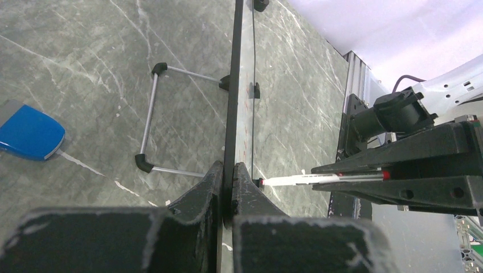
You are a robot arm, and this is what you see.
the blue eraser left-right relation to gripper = left
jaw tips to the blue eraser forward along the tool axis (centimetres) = 6.2
